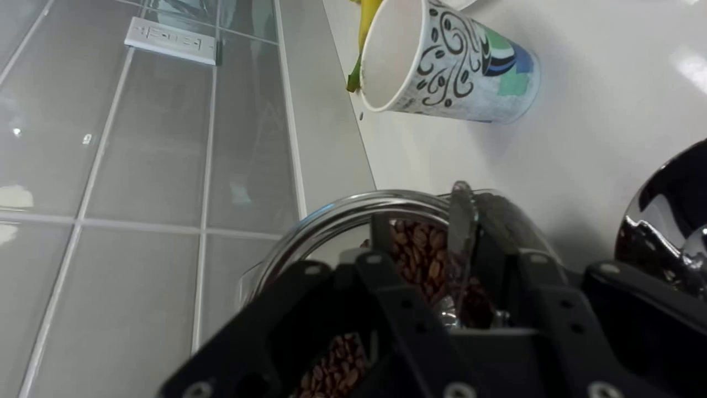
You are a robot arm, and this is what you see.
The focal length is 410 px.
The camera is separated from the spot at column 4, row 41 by 18.0 inches.
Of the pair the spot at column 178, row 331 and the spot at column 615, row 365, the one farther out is the spot at column 178, row 331.
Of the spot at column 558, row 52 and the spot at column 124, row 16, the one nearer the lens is the spot at column 558, row 52.
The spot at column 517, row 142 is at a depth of 12.4 inches.
